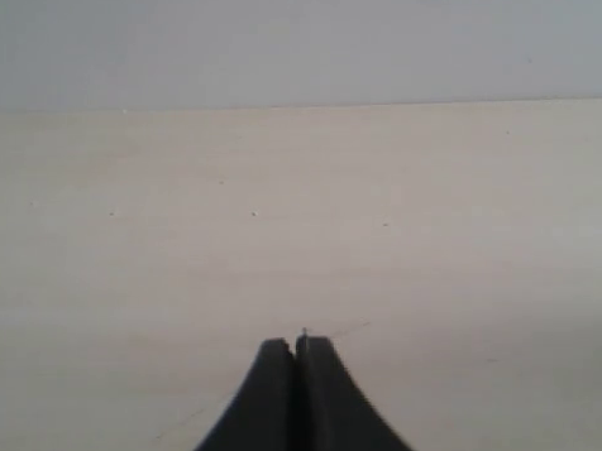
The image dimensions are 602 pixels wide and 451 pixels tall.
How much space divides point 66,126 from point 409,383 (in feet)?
1.550

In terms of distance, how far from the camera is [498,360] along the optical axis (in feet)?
1.222

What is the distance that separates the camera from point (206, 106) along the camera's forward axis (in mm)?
686

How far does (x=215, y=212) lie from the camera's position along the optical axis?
20.15 inches

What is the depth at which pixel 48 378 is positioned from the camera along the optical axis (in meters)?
0.369

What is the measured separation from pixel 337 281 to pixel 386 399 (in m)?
0.107

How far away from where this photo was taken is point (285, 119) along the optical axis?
0.661m

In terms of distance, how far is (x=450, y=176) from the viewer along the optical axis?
552 mm

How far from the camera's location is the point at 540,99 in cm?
68.1

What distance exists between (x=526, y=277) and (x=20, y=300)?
1.144 ft

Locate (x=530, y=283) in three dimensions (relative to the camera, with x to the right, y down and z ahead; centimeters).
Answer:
(15.6, 3.9, 42.9)

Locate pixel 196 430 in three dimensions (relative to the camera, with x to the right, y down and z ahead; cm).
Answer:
(-5.6, 11.0, 33.6)

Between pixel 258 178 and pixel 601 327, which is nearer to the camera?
pixel 601 327

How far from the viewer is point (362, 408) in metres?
0.089

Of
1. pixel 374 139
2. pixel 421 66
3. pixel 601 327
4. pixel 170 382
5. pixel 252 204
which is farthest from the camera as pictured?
pixel 421 66

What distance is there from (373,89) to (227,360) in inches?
15.54

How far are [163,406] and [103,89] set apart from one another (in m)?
0.431

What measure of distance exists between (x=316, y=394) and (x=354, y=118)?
58.3 centimetres

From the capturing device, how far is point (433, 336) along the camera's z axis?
38.9 centimetres

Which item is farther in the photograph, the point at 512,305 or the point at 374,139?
the point at 374,139

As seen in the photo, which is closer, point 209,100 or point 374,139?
point 374,139

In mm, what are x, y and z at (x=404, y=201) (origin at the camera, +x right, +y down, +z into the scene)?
(86, -20, 519)

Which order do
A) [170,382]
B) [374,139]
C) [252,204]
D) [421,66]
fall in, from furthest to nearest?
[421,66] > [374,139] > [252,204] > [170,382]
